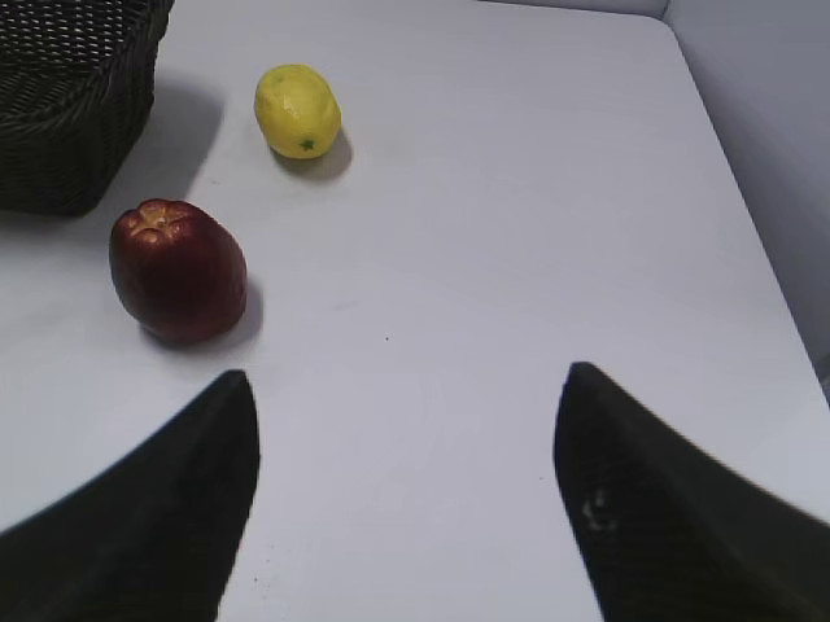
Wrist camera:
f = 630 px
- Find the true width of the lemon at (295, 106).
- 5.8 centimetres
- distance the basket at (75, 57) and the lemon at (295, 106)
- 20.5 centimetres
